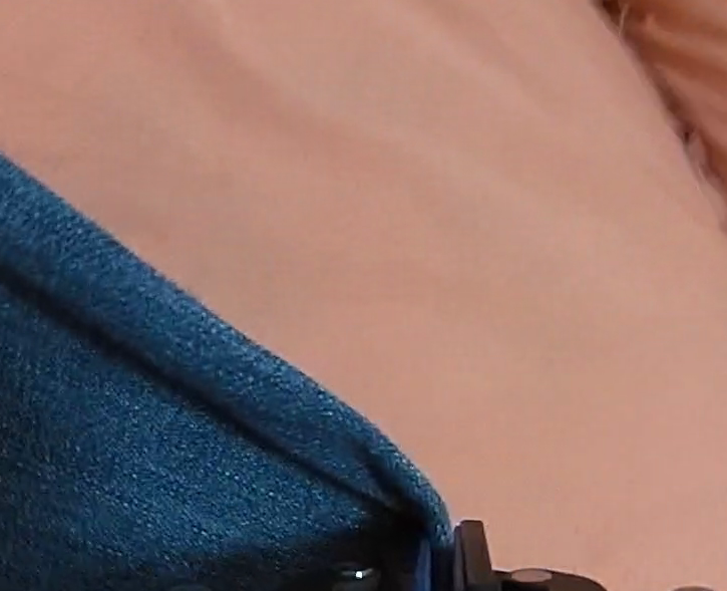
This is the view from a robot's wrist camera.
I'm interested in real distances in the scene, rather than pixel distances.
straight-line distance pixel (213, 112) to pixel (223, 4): 4 cm
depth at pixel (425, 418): 23 cm
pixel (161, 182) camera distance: 19 cm
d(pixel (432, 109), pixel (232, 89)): 9 cm
